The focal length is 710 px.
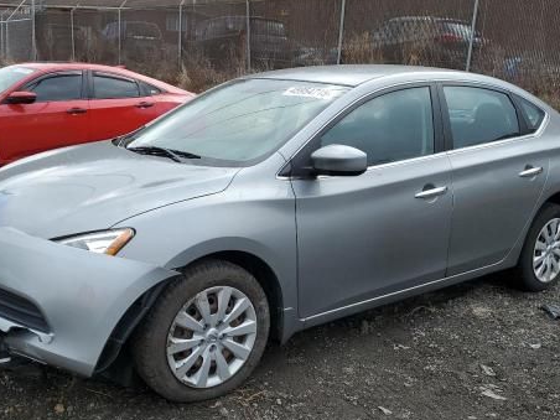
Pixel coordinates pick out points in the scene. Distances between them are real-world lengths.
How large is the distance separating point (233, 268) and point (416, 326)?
63.2 inches

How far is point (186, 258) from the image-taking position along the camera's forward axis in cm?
314

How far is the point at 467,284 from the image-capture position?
527 cm

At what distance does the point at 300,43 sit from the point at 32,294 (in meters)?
13.3

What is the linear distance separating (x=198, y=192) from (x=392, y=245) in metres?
1.23

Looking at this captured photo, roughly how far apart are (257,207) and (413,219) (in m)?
1.08

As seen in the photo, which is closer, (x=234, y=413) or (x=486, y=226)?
(x=234, y=413)

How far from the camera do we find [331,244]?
12.1 feet

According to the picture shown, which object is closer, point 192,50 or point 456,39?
point 456,39

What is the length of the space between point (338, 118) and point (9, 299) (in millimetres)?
1925

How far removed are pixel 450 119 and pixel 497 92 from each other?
2.13ft

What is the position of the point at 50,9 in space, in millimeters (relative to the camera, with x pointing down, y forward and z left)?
(-7760, 27541, 8892)

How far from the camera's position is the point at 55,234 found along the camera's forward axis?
121 inches

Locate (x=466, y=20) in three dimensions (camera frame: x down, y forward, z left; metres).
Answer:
(-3.32, 12.63, -3.27)

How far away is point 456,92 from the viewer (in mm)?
4549

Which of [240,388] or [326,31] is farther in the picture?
[326,31]

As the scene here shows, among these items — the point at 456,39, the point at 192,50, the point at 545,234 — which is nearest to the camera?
the point at 545,234

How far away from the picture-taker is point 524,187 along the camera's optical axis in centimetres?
474

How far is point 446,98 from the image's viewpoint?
4.46 metres

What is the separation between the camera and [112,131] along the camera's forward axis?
8705 millimetres

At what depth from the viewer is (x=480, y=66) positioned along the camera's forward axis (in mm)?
12384

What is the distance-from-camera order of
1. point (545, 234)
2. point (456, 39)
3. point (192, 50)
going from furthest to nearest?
point (192, 50) > point (456, 39) > point (545, 234)

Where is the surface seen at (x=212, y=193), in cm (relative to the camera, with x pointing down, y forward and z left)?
(-8, 337, 32)
